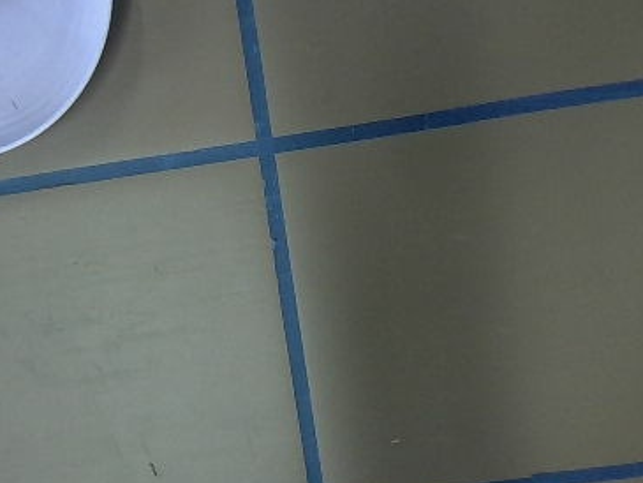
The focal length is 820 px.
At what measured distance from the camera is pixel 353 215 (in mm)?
505

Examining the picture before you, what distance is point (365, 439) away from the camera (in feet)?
1.73

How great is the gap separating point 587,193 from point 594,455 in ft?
0.55

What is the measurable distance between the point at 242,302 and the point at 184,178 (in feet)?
0.28

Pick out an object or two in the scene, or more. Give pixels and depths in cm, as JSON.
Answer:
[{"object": "plate", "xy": [22, 57], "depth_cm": 48.0}]

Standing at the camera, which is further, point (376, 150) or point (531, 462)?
point (531, 462)

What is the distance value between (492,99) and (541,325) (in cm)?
14.3

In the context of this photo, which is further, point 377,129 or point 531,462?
point 531,462

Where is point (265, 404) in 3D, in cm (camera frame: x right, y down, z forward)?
(-3.6, 10.4, 52.0)

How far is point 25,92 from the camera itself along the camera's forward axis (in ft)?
1.58

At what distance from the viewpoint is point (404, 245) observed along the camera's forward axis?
1.670ft

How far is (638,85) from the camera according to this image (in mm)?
501

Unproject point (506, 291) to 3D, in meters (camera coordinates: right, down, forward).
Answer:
(0.114, 0.031, 0.516)

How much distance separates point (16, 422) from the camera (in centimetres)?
51.5

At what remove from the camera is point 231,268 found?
1.662ft

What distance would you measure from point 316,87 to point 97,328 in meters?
0.20

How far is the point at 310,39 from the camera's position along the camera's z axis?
0.49 meters

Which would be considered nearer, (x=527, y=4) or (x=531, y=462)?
(x=527, y=4)
